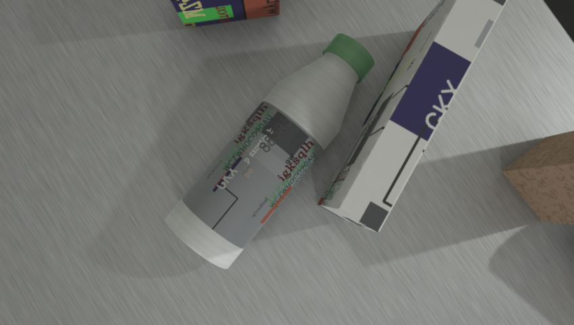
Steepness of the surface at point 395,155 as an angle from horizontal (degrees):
0 degrees
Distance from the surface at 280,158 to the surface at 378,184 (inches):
2.9 in
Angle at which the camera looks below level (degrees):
86 degrees
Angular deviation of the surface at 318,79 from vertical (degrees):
66 degrees
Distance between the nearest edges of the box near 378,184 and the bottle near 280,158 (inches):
0.5 in
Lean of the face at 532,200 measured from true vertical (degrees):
0 degrees
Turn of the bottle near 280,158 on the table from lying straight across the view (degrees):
51 degrees
